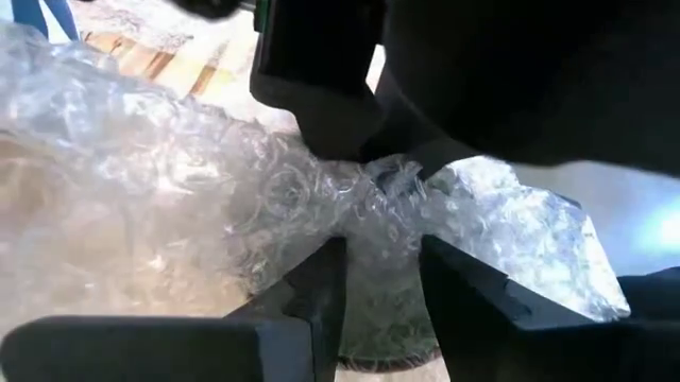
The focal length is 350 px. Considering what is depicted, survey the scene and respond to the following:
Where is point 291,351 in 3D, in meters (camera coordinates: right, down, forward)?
(-0.008, 0.025, 0.053)

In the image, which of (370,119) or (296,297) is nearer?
(296,297)

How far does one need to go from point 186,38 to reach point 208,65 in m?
0.033

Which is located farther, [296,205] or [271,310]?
[296,205]

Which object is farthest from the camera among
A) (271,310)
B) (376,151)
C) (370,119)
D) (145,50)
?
(145,50)

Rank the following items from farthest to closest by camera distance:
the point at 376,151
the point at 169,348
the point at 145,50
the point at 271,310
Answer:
the point at 145,50 > the point at 376,151 > the point at 271,310 > the point at 169,348

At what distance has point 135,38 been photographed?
0.828 ft

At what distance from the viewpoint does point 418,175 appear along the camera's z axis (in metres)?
0.116

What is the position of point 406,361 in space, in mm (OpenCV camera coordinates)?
(19, 52, 105)

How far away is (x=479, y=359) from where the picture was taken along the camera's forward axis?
0.213ft

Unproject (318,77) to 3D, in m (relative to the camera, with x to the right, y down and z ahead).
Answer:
(-0.006, -0.028, 0.082)

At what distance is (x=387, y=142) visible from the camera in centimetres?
11.2

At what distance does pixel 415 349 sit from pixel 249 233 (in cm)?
6.5

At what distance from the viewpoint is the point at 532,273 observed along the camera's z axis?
0.370 feet

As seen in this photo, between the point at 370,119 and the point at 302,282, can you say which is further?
the point at 370,119

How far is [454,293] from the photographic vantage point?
7.7 centimetres

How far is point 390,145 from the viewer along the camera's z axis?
112 millimetres

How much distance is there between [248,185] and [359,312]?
0.183 ft

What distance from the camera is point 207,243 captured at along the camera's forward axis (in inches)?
4.69

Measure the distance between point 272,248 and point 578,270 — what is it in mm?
104

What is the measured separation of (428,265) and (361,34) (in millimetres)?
61

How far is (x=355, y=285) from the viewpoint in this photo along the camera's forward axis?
10.6cm

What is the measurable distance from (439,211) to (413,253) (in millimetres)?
17
